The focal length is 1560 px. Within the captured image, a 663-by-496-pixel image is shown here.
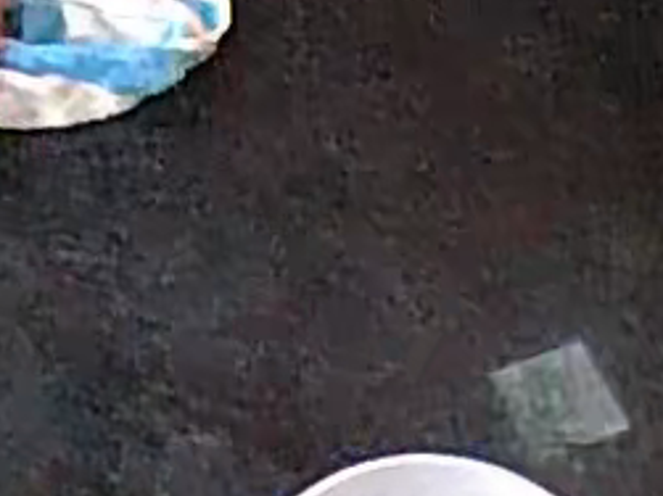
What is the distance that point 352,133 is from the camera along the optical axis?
32.85 inches

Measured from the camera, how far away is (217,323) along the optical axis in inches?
31.70

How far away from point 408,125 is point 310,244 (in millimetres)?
85

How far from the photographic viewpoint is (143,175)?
832mm

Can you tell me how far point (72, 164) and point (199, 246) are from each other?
8.1 cm

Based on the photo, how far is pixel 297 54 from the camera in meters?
0.844

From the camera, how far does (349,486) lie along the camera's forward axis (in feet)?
2.186

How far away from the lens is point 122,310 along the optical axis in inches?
31.65

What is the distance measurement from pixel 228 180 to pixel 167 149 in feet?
0.121

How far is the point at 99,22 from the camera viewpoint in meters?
0.862

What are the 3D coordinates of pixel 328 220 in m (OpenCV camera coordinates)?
(-0.001, -0.015, 0.829)

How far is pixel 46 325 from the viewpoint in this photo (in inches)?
31.26

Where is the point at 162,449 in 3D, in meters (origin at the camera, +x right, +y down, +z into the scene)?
(-0.082, 0.098, 0.769)

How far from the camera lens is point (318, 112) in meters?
0.838

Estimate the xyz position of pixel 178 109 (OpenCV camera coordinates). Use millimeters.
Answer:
(-82, -75, 836)

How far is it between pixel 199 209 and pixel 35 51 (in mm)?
122

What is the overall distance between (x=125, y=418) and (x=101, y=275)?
8.0cm
